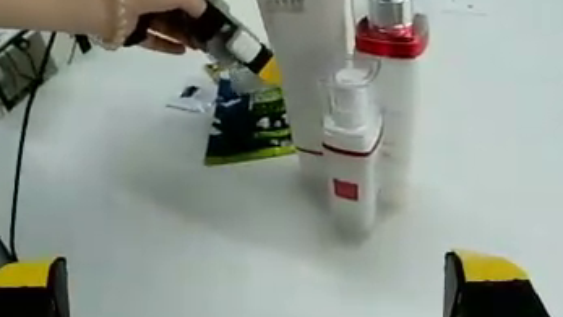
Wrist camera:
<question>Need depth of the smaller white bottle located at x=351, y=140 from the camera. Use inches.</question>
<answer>Estimated at 6.5 in.</answer>
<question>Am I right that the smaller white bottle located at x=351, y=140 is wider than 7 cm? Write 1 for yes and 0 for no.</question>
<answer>0</answer>
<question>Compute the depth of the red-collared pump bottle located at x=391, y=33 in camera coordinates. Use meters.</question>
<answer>It's about 0.161 m away.</answer>
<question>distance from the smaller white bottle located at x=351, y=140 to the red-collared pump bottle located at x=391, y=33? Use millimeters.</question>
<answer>Somewhere around 58 mm.</answer>
